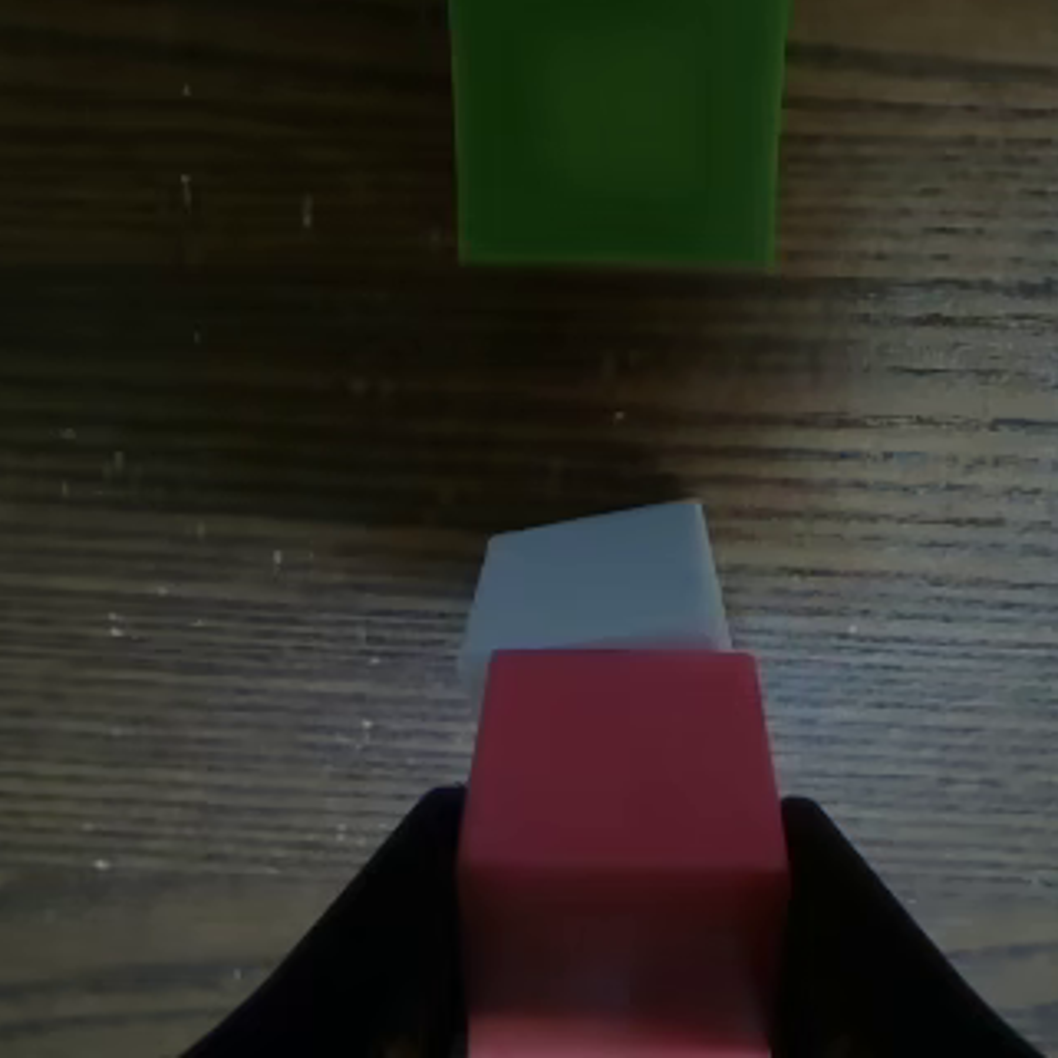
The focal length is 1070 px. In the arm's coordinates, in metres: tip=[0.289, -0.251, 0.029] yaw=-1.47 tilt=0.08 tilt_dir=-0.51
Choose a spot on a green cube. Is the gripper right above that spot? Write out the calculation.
Green cube: at (617, 18)
Going straight down, the gripper lands at: (608, 862)
Gap right in the image ~ 0.002 m
Gap up in the image ~ 0.070 m
Image right, in the arm's axes = (cos(yaw), sin(yaw)) = (cos(-1.47), sin(-1.47)) = (0.101, -0.995)
Image up, in the arm's axes = (-sin(yaw), cos(yaw)) = (0.995, 0.101)
Move = gap right * image right + gap up * image up = 0.002 * (0.101, -0.995) + 0.070 * (0.995, 0.101) = (0.070, 0.005) m
New position = tip + move = (0.289, -0.251) + (0.070, 0.005) = (0.359, -0.246) m
Length of the move = sqrt(0.070**2 + 0.005**2) = 0.070 m
Lined up (within 0.02 m)? 0.070 >= 0.02, so no
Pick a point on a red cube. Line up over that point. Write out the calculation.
Red cube: at (624, 871)
Going straight down, the gripper lands at: (608, 862)
Gap right in the image ~ 0.002 m
Gap up in the image ~ 0.012 m
Image right, in the arm's axes = (cos(yaw), sin(yaw)) = (cos(-1.47), sin(-1.47)) = (0.101, -0.995)
Image up, in the arm's axes = (-sin(yaw), cos(yaw)) = (0.995, 0.101)
Move = gap right * image right + gap up * image up = 0.002 * (0.101, -0.995) + 0.012 * (0.995, 0.101) = (0.012, -0.001) m
New position = tip + move = (0.289, -0.251) + (0.012, -0.001) = (0.301, -0.252) m
Length of the move = sqrt(0.012**2 + (-0.001)**2) = 0.012 m
Already lined up (within 0.02 m)? 0.012 < 0.02, so yes
